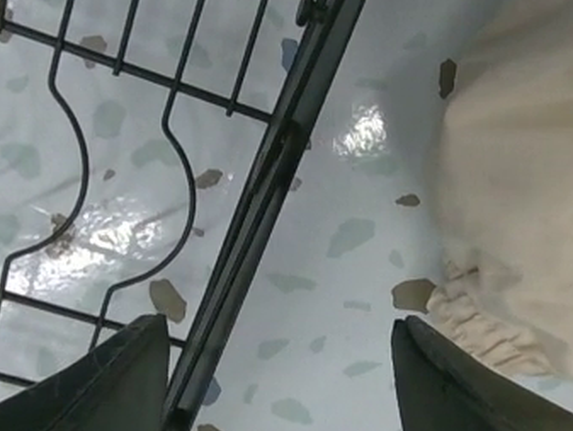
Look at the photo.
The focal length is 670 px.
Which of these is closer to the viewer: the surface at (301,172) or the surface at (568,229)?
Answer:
the surface at (568,229)
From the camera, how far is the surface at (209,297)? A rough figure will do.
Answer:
26 cm
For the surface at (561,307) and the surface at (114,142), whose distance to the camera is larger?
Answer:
the surface at (114,142)
